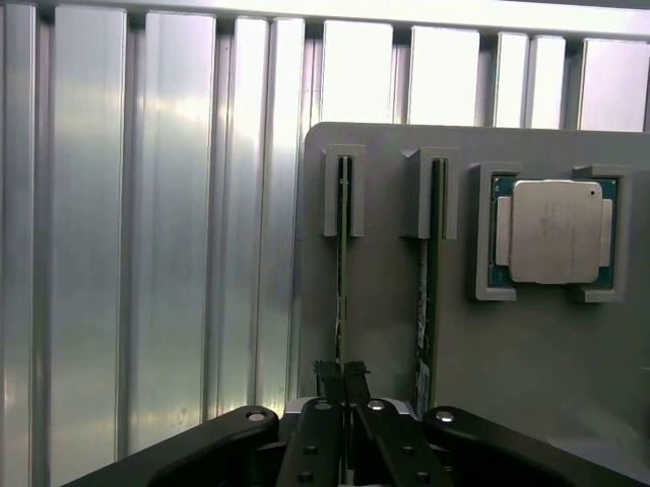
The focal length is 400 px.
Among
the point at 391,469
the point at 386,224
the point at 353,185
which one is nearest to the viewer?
the point at 391,469

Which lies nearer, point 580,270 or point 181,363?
point 580,270

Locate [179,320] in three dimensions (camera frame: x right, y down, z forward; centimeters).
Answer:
(-6.7, 3.3, 18.4)

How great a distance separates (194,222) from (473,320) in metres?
0.133

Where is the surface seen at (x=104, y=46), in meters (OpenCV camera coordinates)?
(-0.098, -0.090, 0.176)

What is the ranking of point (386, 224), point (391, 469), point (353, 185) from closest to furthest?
point (391, 469), point (353, 185), point (386, 224)

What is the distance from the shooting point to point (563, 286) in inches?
7.00

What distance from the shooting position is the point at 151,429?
0.610ft

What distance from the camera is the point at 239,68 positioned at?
0.179 m

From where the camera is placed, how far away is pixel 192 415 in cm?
18.6

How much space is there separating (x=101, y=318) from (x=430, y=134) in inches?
6.70

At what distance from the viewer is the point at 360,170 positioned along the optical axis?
153mm

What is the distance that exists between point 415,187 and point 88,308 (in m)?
0.155

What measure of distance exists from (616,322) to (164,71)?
0.769 feet

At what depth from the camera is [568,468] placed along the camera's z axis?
3.06 inches

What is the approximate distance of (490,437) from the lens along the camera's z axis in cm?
9.1

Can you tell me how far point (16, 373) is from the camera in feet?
0.598

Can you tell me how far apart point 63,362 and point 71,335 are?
1.3 cm

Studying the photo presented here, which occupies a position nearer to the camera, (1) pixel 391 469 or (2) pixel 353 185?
(1) pixel 391 469

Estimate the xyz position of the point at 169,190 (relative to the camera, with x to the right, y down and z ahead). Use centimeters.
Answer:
(-7.0, -2.6, 18.1)

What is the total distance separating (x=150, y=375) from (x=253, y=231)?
8.2 cm

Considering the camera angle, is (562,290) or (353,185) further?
(562,290)

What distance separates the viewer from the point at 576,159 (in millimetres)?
177
